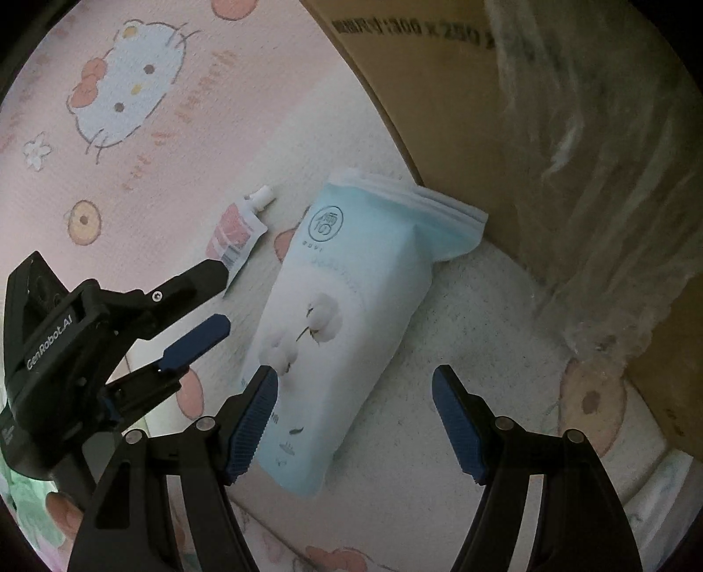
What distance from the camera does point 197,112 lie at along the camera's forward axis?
22.9 cm

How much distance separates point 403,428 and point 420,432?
0.011 metres

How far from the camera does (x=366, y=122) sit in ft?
0.711

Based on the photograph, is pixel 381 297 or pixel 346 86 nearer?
pixel 381 297

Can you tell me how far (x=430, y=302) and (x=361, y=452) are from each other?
0.111 metres

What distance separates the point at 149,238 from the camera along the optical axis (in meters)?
0.294

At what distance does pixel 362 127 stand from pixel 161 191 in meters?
0.264

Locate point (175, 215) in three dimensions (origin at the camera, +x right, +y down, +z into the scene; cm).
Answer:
(-23.4, -10.4, 29.3)

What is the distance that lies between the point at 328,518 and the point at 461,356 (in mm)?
165

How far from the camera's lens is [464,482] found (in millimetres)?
128

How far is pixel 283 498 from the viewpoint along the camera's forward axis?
0.178m

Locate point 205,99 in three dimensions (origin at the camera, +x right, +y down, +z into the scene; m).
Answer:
(-0.173, -0.230, 0.222)

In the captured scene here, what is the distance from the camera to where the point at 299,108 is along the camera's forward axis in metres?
0.256

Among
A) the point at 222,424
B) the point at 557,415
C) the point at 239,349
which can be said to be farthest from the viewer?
the point at 239,349

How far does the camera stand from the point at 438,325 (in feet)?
0.519

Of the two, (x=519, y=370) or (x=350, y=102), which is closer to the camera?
(x=519, y=370)

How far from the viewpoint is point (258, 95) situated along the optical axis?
0.243m
